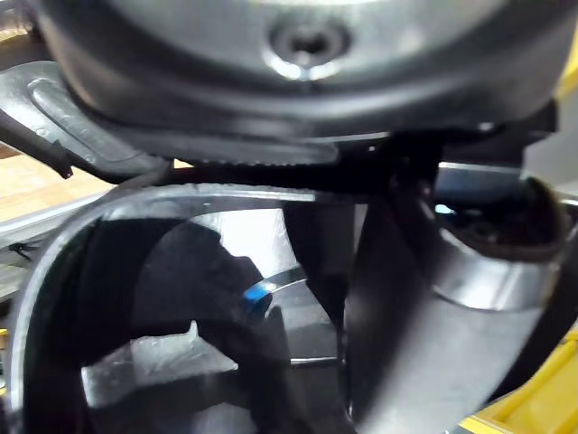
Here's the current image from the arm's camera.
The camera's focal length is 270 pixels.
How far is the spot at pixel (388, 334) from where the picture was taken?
It's about 0.063 m away.
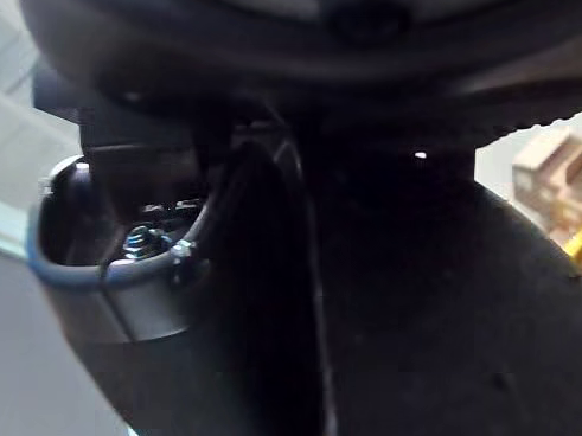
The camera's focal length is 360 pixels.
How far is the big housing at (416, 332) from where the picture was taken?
It's about 0.052 m away.
